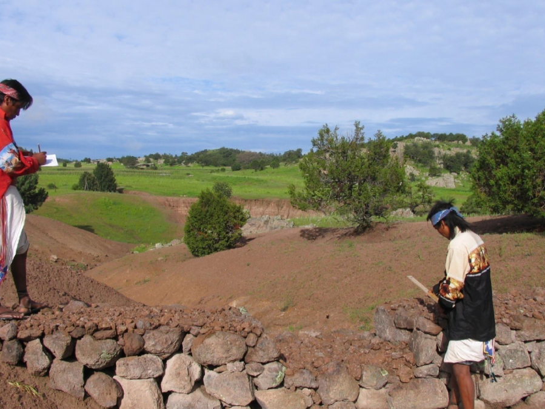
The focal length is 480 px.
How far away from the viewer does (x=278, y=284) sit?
41.7 ft

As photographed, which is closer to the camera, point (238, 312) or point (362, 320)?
point (238, 312)

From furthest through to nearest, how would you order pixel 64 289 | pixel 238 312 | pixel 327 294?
pixel 327 294
pixel 64 289
pixel 238 312

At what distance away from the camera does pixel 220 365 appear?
14.4 ft

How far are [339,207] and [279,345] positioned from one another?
44.2 feet

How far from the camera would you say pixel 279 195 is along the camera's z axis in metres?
47.0

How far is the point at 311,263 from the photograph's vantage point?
1386 centimetres

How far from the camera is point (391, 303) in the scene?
17.9ft

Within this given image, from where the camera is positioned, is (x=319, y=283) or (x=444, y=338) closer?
(x=444, y=338)

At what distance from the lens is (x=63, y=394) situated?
13.7 ft

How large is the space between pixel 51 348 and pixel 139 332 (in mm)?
710

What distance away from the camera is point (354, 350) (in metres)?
4.90

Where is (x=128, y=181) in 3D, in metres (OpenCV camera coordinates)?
(-19.12, -3.02, 64.12)

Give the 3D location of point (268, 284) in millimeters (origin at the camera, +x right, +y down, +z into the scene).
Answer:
(-110, 2165, 12886)

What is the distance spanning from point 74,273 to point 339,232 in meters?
12.4

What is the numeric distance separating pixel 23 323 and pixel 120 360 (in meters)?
0.89

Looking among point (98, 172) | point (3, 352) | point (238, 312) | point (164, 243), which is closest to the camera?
point (3, 352)

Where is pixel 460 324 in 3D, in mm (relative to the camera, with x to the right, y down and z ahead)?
(1609, 1030, 4037)

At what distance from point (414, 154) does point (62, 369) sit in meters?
68.9

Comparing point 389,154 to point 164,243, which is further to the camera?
point 164,243

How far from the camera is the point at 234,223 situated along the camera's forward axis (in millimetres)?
19266

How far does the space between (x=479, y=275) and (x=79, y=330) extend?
3425 millimetres

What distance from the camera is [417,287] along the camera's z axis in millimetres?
9956
